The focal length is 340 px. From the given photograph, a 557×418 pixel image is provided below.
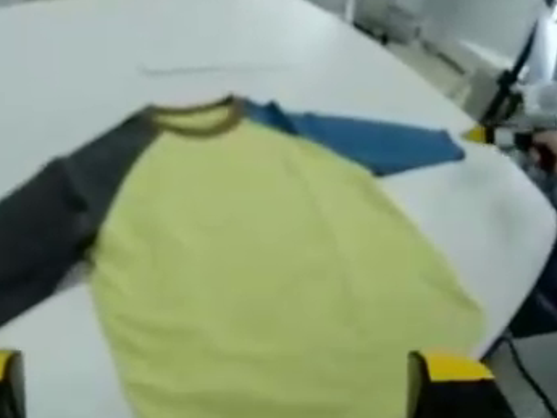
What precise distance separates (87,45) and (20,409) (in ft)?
2.094

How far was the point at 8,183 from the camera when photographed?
0.916 feet

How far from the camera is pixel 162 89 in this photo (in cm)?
46.2

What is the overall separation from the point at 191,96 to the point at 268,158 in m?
0.164

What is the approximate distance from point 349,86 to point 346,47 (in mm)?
257

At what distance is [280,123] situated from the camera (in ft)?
1.543

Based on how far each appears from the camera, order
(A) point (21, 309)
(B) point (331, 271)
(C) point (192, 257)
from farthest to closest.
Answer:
(B) point (331, 271), (C) point (192, 257), (A) point (21, 309)

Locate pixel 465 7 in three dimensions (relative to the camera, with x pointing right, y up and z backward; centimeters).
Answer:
(277.0, 273.0, -366.1)

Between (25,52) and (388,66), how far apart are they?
0.836 meters

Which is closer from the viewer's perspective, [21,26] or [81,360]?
[81,360]

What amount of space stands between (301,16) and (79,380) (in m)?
1.045

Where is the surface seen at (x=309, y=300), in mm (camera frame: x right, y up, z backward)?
(29, -81, -299)

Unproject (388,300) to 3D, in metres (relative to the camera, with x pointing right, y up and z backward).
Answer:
(0.112, -0.090, -0.323)

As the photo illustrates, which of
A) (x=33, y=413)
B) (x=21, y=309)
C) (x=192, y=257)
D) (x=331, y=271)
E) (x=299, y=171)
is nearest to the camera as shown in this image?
(x=33, y=413)

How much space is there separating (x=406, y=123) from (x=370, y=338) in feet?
1.453

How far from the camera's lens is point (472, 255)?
0.410 metres

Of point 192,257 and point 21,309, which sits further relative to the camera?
point 192,257

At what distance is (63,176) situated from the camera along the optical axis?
0.304m

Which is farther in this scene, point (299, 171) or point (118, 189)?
point (299, 171)

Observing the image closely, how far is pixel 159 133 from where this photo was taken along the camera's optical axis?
0.386 meters

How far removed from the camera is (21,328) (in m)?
0.199

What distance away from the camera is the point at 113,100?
0.415 metres

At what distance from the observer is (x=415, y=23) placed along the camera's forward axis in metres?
2.854
